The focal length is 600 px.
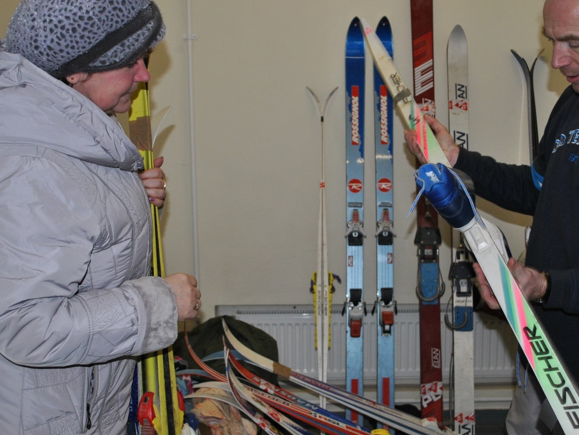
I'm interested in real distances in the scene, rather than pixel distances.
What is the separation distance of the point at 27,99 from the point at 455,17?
2.38 meters

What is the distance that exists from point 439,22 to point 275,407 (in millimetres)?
1938

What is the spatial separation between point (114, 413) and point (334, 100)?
2076 mm

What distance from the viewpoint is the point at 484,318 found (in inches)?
118

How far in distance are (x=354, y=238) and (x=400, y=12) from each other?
1119 millimetres

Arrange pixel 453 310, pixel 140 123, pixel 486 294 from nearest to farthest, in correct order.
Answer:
pixel 486 294 → pixel 140 123 → pixel 453 310

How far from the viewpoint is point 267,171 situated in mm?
3028

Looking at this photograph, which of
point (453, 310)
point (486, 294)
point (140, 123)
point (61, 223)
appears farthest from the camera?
point (453, 310)

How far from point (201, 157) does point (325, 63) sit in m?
0.77

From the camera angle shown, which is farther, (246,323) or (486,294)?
(246,323)

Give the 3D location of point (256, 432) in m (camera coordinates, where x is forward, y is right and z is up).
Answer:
(2.30, -0.12, -0.81)

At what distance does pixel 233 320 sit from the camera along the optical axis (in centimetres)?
291

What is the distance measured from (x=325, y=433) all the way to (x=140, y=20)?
2.13m

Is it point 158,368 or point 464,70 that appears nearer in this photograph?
point 158,368

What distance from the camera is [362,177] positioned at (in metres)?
2.94

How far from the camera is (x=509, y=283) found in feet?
4.57

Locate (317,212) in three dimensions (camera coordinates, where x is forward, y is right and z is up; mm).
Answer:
(3039, 141, 26)

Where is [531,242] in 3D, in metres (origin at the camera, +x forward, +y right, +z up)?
(1.67, 0.69, -0.07)

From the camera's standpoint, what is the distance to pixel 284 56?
2.96 metres

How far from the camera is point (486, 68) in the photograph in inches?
115

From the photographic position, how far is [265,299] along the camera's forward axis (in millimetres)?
3094

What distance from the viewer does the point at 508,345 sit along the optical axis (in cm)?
300

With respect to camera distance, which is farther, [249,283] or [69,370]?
[249,283]
